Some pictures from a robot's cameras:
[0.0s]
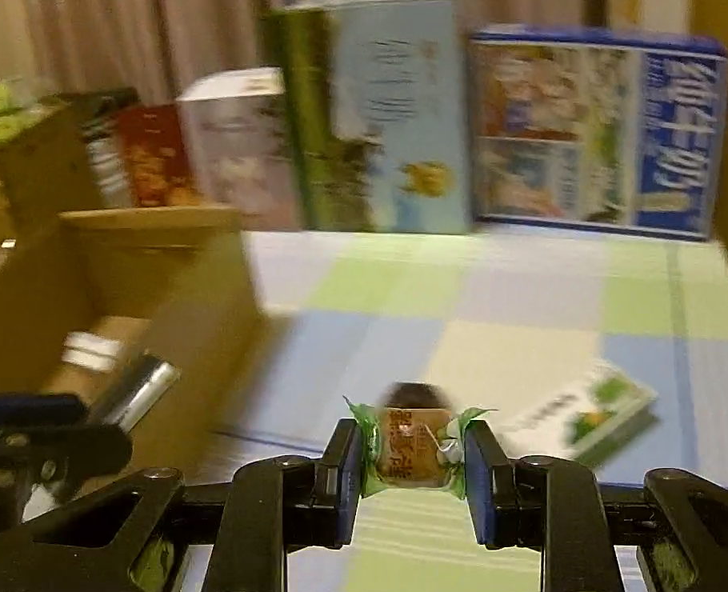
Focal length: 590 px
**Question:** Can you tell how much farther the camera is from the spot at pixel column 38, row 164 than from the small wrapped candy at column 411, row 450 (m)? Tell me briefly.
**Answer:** Estimated 1.133 m.

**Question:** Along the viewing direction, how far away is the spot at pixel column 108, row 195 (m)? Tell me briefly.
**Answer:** I'd estimate 1.612 m.

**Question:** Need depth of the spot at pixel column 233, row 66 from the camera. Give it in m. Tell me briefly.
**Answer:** I'd say 1.651 m.

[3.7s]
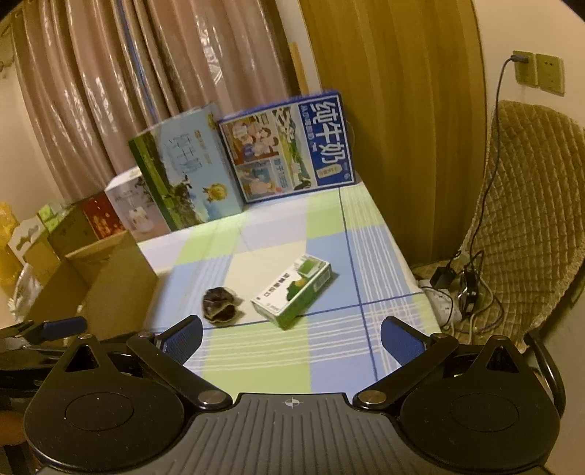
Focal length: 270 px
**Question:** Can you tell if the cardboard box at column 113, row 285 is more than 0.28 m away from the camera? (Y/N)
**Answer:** Y

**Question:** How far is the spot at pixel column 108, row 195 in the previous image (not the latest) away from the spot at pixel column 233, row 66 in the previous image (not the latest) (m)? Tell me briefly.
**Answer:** Around 0.524 m, point to point.

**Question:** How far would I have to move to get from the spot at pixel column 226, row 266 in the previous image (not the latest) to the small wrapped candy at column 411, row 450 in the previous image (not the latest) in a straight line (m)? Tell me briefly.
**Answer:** About 0.393 m apart.

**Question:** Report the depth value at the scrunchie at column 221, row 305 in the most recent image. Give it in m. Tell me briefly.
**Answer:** 0.381 m, roughly.

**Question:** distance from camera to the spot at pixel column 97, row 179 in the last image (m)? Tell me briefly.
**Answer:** It's 1.475 m away.

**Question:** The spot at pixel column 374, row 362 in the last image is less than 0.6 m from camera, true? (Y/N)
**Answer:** Y

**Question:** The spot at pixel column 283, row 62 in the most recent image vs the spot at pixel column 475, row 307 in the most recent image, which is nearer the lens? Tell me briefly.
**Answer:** The spot at pixel column 475, row 307 in the most recent image is in front.

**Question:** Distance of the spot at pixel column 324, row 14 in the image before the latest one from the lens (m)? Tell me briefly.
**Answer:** Depth: 0.572 m.

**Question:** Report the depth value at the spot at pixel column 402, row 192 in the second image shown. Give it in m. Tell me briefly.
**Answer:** Its depth is about 0.757 m.

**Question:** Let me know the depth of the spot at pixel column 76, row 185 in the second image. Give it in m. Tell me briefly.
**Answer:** Depth: 1.519 m.

